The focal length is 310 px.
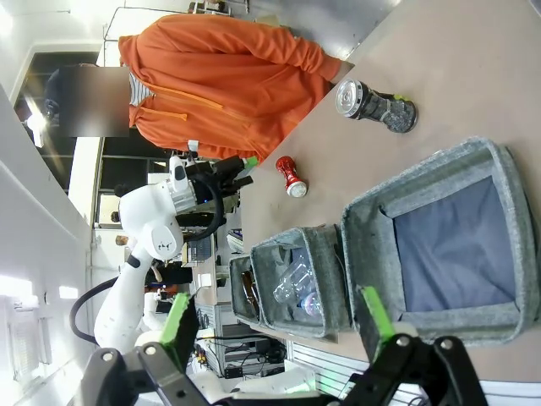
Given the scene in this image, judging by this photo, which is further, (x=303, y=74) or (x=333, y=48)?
(x=333, y=48)

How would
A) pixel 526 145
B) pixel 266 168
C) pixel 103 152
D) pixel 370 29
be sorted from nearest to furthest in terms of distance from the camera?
pixel 526 145
pixel 266 168
pixel 370 29
pixel 103 152

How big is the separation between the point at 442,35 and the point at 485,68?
4.05 inches

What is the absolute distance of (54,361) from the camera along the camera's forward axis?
100.63 inches

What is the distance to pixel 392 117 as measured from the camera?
430mm

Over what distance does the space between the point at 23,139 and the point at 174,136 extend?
253.9 cm

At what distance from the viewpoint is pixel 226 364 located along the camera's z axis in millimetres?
2313

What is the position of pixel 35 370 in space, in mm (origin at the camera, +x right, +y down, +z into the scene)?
(-2300, 1578, 2034)

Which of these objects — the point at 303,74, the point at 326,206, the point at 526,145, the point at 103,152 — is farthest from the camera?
the point at 103,152

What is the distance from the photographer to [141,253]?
2.127 feet

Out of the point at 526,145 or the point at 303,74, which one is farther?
the point at 303,74

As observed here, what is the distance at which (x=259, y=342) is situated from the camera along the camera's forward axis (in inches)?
101.13

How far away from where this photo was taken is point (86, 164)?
211.45 inches

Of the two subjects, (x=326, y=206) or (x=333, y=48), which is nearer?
(x=326, y=206)

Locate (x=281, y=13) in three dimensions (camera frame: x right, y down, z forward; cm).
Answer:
(12.2, -231.0, 307.1)

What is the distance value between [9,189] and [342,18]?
10.476ft

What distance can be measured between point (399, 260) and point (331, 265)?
135 mm

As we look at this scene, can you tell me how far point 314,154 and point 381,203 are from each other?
29.6cm

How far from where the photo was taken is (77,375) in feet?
10.26

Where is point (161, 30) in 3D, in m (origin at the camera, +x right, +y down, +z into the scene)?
(-0.302, -0.498, 0.706)

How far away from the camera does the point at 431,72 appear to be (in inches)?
15.80

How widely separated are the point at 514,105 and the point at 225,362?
98.54 inches

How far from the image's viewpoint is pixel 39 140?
4067mm
